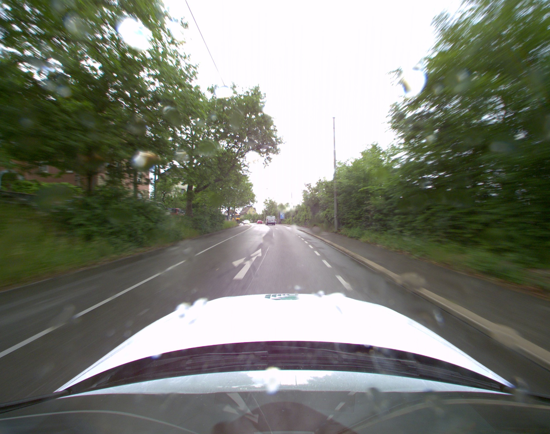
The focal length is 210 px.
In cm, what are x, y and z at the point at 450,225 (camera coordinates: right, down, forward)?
(525, 30, 629)

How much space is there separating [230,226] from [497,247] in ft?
100

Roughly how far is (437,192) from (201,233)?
17126 mm

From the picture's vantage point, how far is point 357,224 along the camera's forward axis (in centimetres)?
1423

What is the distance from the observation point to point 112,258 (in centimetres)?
823

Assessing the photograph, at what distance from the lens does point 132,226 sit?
9752 mm

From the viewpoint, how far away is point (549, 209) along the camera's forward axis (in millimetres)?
3988

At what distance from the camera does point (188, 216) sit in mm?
19002

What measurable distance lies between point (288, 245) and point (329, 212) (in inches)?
415

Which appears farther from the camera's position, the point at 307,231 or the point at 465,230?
the point at 307,231

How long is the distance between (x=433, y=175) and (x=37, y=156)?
50.1ft

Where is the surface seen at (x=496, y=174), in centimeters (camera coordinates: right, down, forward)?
(507, -95, 480)

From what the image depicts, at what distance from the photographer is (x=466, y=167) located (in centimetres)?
611

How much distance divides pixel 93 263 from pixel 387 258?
10.2m

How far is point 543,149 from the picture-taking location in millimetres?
3640

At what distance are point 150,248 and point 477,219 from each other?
43.7 feet

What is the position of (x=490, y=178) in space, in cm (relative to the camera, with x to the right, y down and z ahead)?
(459, -80, 445)

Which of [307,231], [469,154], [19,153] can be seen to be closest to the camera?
[469,154]

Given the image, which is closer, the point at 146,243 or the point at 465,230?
the point at 465,230

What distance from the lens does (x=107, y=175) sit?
983 centimetres

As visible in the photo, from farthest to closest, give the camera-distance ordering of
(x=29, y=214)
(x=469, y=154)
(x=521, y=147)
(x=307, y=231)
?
(x=307, y=231)
(x=29, y=214)
(x=469, y=154)
(x=521, y=147)

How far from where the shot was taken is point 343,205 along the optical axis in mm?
16365

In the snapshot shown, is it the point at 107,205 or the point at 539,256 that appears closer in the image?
the point at 539,256
